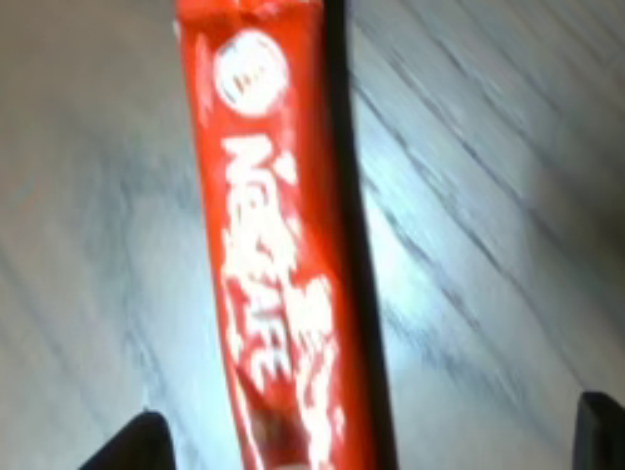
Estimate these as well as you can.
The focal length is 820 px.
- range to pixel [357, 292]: 15.9 cm
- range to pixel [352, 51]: 15.0 cm
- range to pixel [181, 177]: 17.1 cm
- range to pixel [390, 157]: 15.1 cm
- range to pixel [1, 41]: 18.6 cm
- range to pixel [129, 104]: 17.4 cm
